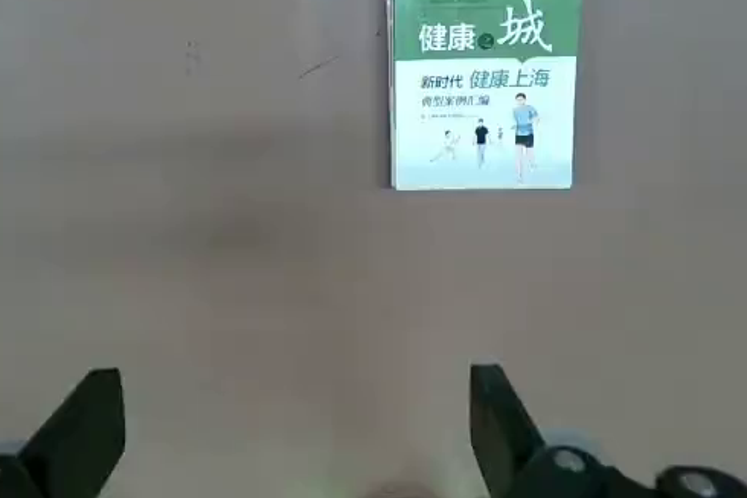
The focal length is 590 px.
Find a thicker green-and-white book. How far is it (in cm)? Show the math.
Location: (487, 61)
Endpoints: (387, 62), (576, 59)
Apparent size = √((576 − 387)² + (62 − 59)²) = 189 px
Real size ≈ 17.9 cm
Distance from the camera = focal length × real size ÷ apparent size = 590 × 17.9 ÷ 189 = 55.9 cm
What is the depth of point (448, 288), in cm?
64.9
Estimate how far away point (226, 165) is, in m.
0.628
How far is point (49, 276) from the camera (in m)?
0.658
